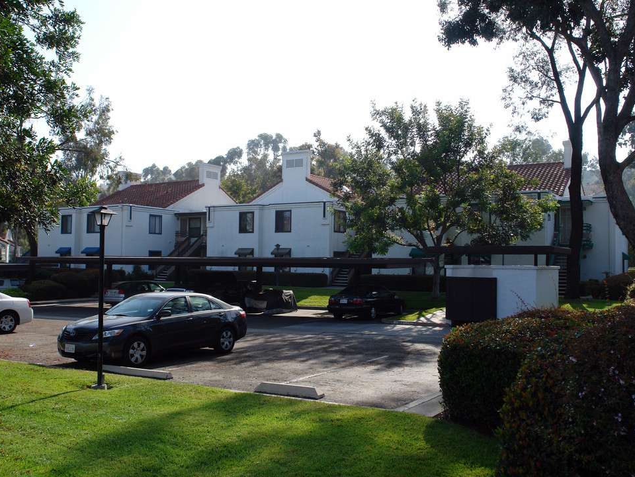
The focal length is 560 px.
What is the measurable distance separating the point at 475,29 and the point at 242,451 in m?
21.6

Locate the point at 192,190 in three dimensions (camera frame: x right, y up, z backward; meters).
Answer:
(-11.02, 4.23, -48.99)

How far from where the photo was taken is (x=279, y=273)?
39.6 metres

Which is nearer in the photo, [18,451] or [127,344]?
[18,451]

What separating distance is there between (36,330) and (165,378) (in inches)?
408

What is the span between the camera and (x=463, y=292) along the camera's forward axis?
60.9ft

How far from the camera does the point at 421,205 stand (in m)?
26.7

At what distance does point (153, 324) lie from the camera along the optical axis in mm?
11655

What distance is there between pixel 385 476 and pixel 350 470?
33cm

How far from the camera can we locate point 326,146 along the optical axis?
73.5m

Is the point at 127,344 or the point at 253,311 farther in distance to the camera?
the point at 253,311

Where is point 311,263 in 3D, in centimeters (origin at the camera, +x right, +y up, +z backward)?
(-23, -101, -2270)

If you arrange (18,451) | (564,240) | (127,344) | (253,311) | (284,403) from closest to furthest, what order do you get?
(18,451) < (284,403) < (127,344) < (253,311) < (564,240)

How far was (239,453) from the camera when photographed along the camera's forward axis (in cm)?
552

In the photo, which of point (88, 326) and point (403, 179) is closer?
point (88, 326)

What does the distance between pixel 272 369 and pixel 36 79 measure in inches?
272

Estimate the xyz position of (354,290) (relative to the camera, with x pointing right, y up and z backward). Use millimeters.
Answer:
(1520, -2156, -23158)

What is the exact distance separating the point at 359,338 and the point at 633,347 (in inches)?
542

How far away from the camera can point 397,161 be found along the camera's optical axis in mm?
27800

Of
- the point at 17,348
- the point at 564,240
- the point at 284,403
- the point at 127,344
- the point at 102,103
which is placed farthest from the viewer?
the point at 102,103

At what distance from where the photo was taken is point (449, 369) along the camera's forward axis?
281 inches

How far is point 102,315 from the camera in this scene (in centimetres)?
963

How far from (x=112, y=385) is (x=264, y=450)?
421 cm
